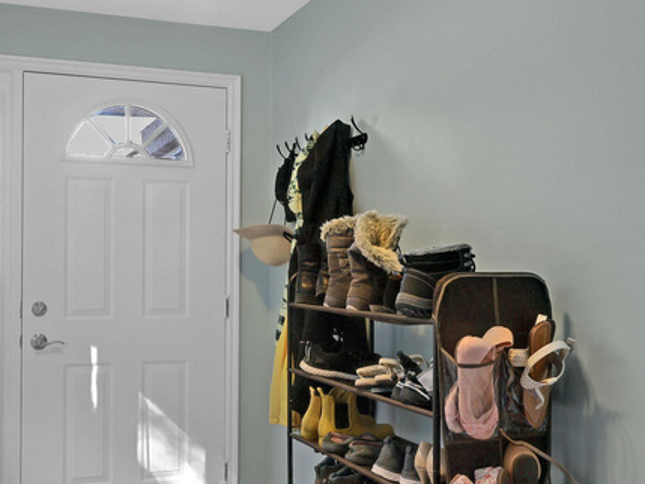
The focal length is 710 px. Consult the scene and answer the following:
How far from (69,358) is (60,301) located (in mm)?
255

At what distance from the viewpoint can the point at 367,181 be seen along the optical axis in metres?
2.66

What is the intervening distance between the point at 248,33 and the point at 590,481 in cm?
247

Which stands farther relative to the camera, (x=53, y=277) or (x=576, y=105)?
(x=53, y=277)

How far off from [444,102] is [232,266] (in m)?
1.41

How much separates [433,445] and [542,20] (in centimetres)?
108

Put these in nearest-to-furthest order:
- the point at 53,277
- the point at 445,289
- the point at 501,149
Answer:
the point at 445,289, the point at 501,149, the point at 53,277

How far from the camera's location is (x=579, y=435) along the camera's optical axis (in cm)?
173

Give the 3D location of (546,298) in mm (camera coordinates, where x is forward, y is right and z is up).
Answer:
(1769, 519, -138)

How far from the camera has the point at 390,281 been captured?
2037mm

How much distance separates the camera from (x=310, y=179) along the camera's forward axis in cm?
271

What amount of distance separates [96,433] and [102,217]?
0.96 metres

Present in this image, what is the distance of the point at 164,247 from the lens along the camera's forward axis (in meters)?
3.16

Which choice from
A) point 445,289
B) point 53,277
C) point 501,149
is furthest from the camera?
point 53,277

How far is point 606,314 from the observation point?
1681 millimetres

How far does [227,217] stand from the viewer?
327cm

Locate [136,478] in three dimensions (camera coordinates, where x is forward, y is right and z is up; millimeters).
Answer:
(3069, -851, -1073)

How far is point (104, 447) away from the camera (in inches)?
118

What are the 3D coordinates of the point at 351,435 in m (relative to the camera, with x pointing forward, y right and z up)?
(2.30, 0.08, -0.63)

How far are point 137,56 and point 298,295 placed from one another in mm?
1463

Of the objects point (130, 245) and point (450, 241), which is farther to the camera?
point (130, 245)

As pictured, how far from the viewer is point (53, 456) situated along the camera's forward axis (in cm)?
291

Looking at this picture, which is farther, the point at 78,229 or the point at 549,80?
the point at 78,229
